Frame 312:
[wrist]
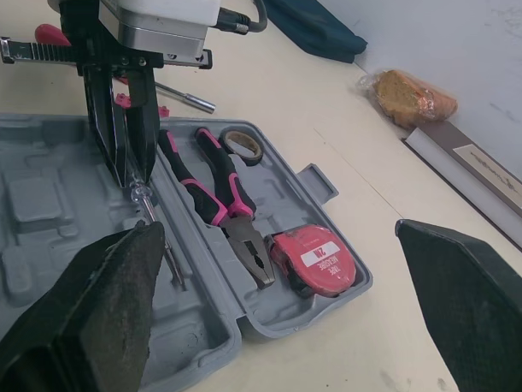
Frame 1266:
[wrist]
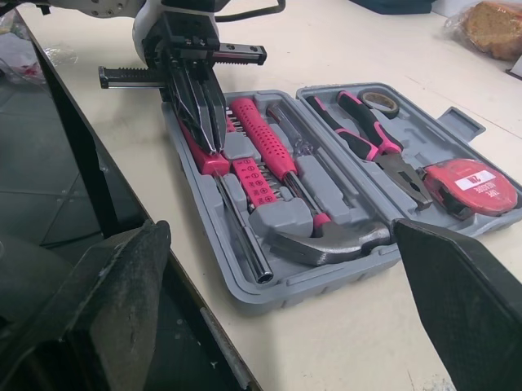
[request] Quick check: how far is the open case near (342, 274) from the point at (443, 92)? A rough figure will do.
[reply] About 36 centimeters apart.
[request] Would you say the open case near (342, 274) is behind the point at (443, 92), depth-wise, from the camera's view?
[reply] no
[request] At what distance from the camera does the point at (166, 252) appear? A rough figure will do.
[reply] 10 centimeters from the camera.
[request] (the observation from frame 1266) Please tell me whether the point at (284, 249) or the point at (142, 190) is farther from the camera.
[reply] The point at (142, 190), it's more distant.
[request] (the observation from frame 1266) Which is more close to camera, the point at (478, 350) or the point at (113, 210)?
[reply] The point at (478, 350) sits closer.
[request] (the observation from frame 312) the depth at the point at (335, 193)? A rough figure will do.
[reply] That's 32 centimeters.
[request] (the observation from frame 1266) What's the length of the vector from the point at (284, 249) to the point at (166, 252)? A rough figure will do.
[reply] 10 centimeters
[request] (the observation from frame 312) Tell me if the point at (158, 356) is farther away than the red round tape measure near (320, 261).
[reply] no
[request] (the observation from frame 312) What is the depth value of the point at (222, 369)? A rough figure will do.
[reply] Close to 19 centimeters.
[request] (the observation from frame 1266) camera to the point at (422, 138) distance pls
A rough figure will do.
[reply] Roughly 30 centimeters.
